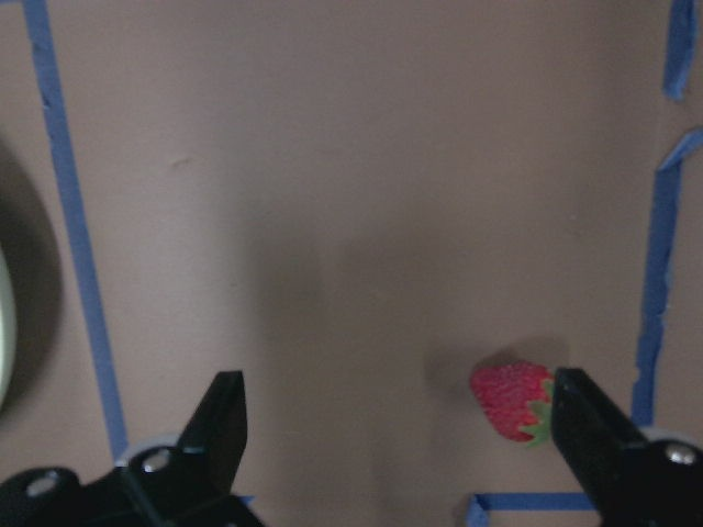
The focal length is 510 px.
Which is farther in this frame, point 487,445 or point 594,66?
point 487,445

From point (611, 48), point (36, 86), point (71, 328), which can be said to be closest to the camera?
point (611, 48)

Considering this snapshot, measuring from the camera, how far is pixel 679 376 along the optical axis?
0.694 ft

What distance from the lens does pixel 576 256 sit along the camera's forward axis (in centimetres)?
20.1

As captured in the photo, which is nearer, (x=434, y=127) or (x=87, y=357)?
(x=434, y=127)

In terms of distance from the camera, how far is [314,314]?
0.713 feet

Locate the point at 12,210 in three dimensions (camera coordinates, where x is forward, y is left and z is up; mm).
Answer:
(216, 147, 22)

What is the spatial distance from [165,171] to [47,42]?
6.5cm

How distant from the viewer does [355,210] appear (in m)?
0.204

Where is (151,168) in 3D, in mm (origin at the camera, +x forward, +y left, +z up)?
(207, 84, 38)

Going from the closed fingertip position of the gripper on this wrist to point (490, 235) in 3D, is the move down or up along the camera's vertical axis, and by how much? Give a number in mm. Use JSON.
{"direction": "up", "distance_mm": 49}

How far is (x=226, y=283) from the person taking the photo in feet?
0.713

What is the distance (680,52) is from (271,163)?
153 millimetres

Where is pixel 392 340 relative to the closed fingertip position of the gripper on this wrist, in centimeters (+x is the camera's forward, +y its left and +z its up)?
(5.9, -0.2, 0.5)

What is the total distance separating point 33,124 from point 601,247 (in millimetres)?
231

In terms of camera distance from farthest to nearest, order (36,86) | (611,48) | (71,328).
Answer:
(71,328)
(36,86)
(611,48)

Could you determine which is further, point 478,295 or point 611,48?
point 478,295

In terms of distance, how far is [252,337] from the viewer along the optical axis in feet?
0.731

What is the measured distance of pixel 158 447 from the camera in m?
0.107

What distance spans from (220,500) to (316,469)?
6.57 inches

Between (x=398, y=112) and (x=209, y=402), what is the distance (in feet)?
0.406

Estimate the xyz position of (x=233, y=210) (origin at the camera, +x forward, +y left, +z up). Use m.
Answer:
(0.208, 0.051, 0.021)

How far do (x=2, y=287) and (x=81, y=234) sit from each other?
0.035 metres

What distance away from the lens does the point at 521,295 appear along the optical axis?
20.8cm

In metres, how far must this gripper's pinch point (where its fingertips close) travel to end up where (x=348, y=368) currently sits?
0.066

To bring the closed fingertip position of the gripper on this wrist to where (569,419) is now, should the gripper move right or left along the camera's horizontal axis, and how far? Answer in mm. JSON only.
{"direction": "right", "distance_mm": 43}

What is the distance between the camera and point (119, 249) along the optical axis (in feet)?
0.712
